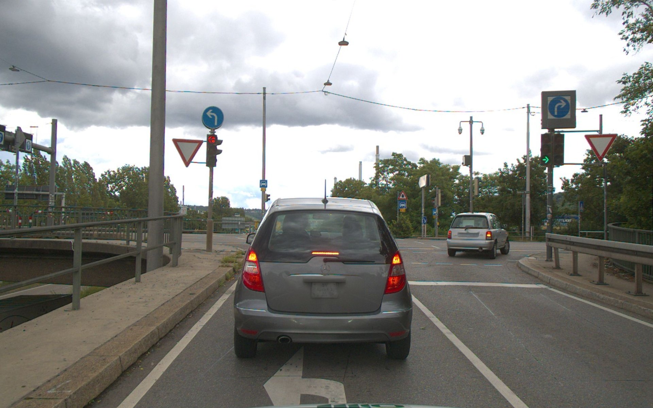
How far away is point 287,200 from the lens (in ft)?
18.0

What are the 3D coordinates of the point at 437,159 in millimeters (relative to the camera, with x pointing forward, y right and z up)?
(61203, 11767, 4320)

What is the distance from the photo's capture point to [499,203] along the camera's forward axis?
172 ft

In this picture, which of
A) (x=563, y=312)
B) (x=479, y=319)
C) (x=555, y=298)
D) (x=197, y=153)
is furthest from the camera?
(x=197, y=153)

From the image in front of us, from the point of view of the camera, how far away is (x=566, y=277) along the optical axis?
37.3 feet

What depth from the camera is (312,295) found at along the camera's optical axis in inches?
205

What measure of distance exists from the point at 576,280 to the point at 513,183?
138 ft

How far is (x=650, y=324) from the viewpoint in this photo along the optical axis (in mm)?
7431

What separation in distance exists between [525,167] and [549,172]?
7.33 ft

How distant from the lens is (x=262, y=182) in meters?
43.4

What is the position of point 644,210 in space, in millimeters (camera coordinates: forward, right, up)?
(14902, 8491, -254)

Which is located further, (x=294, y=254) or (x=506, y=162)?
(x=506, y=162)

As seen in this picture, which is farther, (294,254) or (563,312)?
(563,312)

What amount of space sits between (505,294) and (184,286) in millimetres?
5572

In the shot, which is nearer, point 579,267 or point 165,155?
point 165,155

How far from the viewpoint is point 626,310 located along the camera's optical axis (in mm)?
8453

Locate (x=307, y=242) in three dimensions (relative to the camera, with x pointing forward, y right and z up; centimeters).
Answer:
(558, -25, -41)

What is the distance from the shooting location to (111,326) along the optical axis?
579cm

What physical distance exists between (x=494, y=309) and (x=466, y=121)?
882 inches

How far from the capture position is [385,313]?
5.05 metres

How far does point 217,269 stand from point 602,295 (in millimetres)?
7205

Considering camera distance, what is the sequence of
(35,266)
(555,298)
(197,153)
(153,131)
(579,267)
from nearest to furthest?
(555,298) → (153,131) → (579,267) → (197,153) → (35,266)

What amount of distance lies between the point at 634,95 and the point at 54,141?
37.8m
